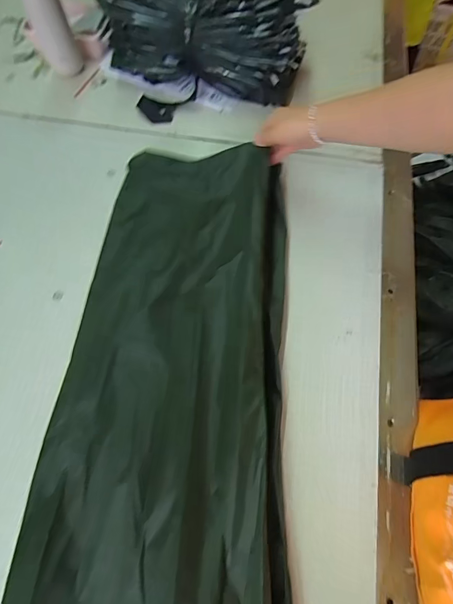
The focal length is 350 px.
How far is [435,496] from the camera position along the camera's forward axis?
33.8 cm

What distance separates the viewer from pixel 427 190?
1.035 metres

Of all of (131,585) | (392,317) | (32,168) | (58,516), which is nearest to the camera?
(131,585)

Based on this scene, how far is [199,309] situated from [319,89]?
0.622 m

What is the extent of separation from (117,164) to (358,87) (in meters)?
0.555

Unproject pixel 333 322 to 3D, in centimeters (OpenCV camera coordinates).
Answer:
(14.9, 2.9, 48.6)

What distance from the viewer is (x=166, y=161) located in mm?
585

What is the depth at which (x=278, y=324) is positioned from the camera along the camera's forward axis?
0.468 m

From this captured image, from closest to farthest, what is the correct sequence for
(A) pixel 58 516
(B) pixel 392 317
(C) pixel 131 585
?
1. (C) pixel 131 585
2. (A) pixel 58 516
3. (B) pixel 392 317

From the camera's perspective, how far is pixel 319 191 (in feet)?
1.947

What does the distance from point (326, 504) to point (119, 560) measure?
0.228 meters

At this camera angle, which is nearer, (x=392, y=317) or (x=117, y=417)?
(x=117, y=417)

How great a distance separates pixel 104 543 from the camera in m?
0.349

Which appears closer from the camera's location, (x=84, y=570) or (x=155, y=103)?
(x=84, y=570)

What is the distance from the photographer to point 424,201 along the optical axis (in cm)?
100.3

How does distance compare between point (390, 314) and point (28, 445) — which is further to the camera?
point (390, 314)

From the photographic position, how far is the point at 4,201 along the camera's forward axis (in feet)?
1.945

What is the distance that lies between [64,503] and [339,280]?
1.455 ft

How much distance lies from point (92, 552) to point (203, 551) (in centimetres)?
11.6

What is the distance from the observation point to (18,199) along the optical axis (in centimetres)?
59.5

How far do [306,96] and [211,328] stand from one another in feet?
2.100

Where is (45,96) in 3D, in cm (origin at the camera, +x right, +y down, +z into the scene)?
(-35.7, -40.6, 69.8)

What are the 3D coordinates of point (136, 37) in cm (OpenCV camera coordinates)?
(-15.8, -46.8, 62.5)
